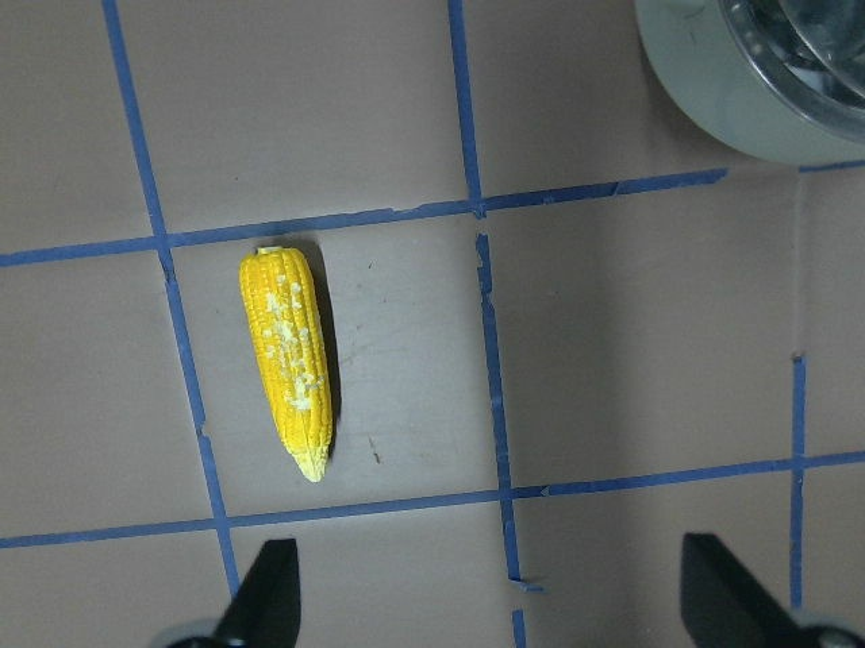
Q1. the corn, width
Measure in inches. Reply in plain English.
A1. roughly 1.8 inches

